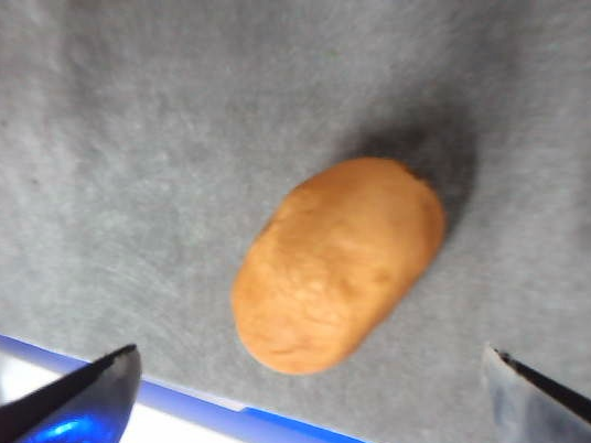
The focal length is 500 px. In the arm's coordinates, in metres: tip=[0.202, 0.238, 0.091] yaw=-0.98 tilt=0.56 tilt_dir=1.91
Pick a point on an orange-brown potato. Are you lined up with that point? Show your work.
Orange-brown potato: at (343, 247)
Where the gripper would land: (385, 315)
Gap right in the image ≈ -0.012 m
Gap up in the image ≈ 0.024 m
Image right, in the arm's axes = (cos(yaw), sin(yaw)) = (cos(-0.98), sin(-0.98)) = (0.557, -0.830)
Image up, in the arm's axes = (-sin(yaw), cos(yaw)) = (0.830, 0.557)
Move = gap right * image right + gap up * image up = -0.012 * (0.557, -0.830) + 0.024 * (0.830, 0.557) = (0.013, 0.023) m
Target = tip + move = (0.202, 0.238) + (0.013, 0.023) = (0.215, 0.261) m
Length of the move = sqrt(0.013^2 + 0.023^2) = 0.026 m
Lined up (within 0.02 m)? 0.026 >= 0.02, so no
